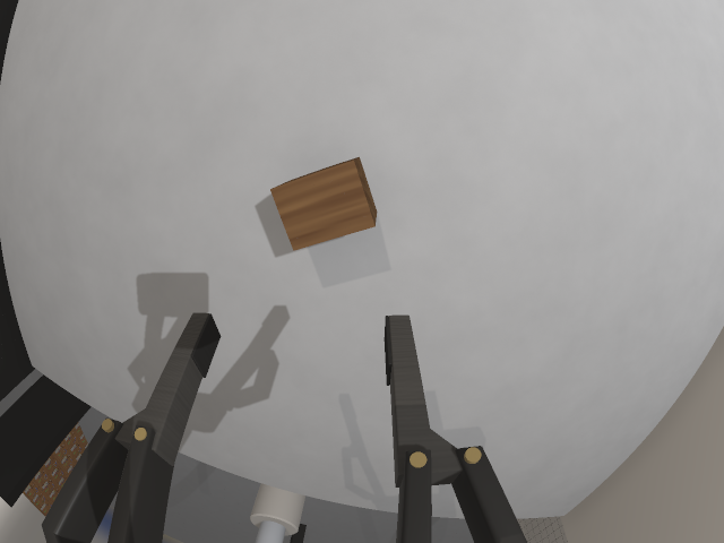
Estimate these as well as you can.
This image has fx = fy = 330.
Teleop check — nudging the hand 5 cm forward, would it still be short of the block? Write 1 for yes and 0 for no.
1
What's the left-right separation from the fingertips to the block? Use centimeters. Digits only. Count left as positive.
-0.2
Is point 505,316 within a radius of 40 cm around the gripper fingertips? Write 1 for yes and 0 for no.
1
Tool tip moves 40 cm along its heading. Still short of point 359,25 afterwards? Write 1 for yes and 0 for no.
0
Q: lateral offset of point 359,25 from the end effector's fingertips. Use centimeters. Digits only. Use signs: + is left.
-2.3
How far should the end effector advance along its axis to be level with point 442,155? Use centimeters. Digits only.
15.7
